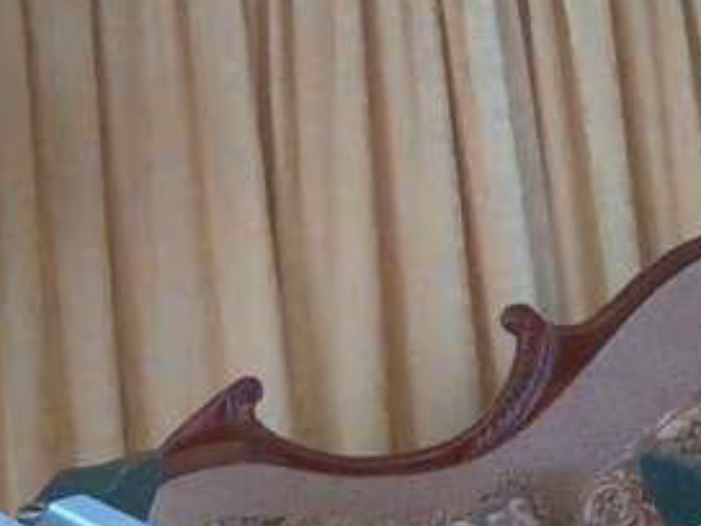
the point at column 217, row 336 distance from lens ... 2.5 m
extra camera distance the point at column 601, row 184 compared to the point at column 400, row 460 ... 0.6 m
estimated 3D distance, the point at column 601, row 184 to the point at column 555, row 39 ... 0.4 m
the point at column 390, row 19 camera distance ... 2.6 m
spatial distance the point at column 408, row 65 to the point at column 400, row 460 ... 1.1 m
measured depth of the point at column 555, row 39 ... 2.6 m
